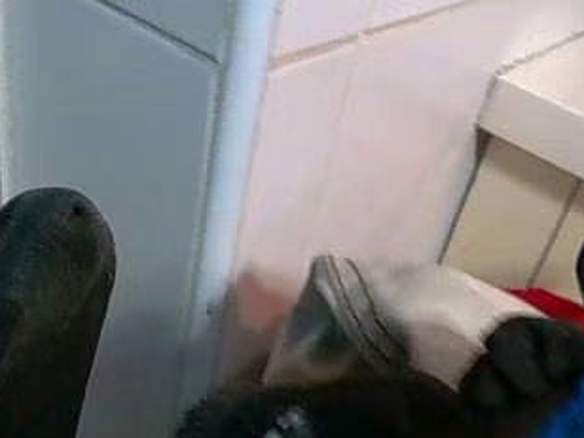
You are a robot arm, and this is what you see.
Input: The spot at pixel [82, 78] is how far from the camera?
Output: 11.9 in
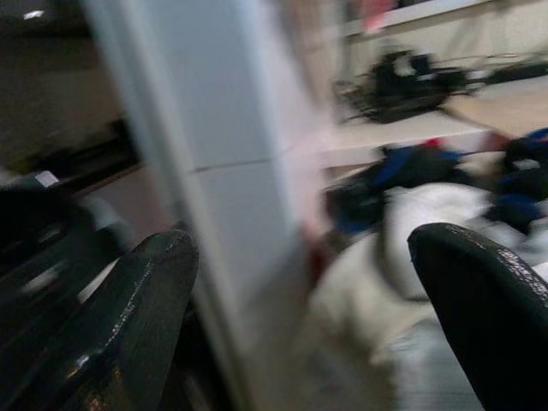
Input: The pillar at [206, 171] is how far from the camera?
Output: 19.0 in
